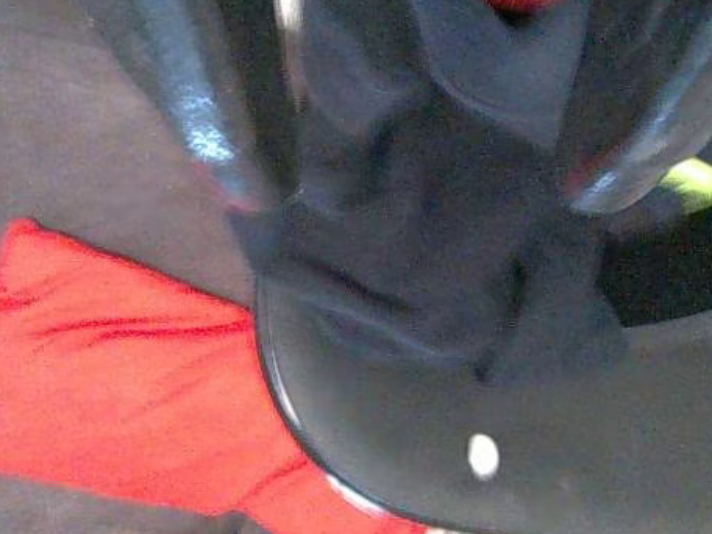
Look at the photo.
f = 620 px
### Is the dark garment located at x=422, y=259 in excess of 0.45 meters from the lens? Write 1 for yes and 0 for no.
0

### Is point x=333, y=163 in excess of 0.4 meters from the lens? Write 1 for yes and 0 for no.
0

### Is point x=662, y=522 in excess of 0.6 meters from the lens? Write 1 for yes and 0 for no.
0

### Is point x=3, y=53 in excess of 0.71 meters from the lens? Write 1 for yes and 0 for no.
0

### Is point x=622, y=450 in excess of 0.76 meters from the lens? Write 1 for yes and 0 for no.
0

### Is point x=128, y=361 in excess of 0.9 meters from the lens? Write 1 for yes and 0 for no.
0

